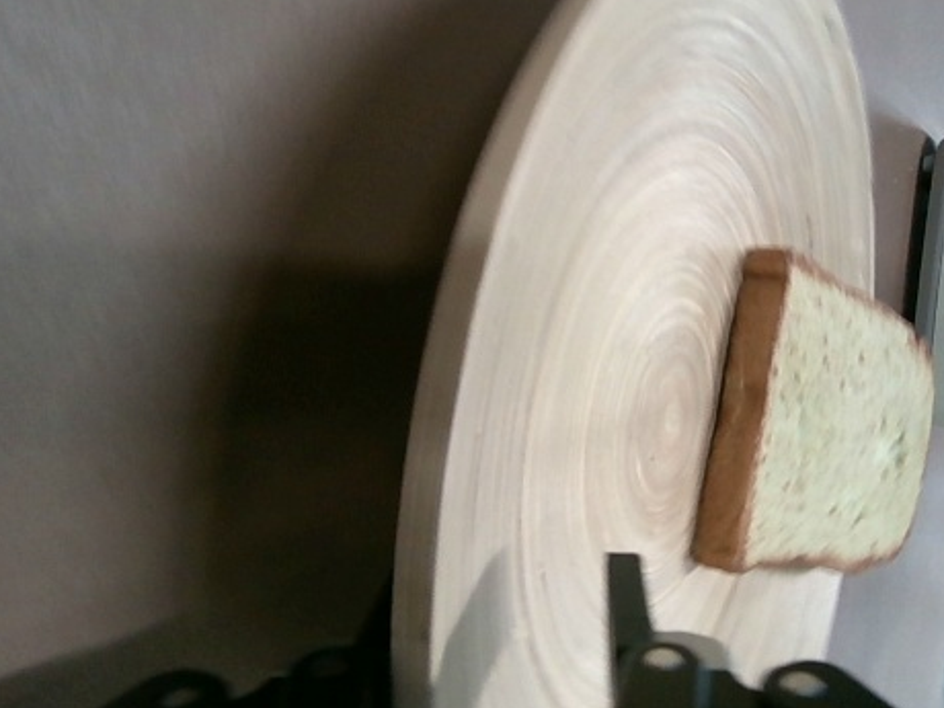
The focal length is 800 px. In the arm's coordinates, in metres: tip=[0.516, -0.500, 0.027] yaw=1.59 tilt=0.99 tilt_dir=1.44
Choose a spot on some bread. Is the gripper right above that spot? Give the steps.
Bread: pixel (823, 411)
Going straight down, the gripper lands at: (522, 598)
Gap right in the image ≈ 0.183 m
Gap up in the image ≈ -0.017 m, after correcting for the viewing angle (in raw pixels, the point is above the landing spot)
Image right, in the arm's axes = (cos(yaw), sin(yaw)) = (cos(1.59), sin(1.59)) = (-0.019, 1.000)
Image up, in the arm's axes = (-sin(yaw), cos(yaw)) = (-1.000, -0.019)
Move = gap right · image right + gap up · image up = 0.183 · (-0.019, 1.000) + (-0.017) · (-1.000, -0.019) = (0.014, 0.183) m
Target = tip + move = (0.516, -0.500) + (0.014, 0.183) = (0.530, -0.317) m
Distance to move = √(0.014² + 0.183²) = 0.184 m
Lined up (within 0.02 m)? 0.184 ≥ 0.02, so no
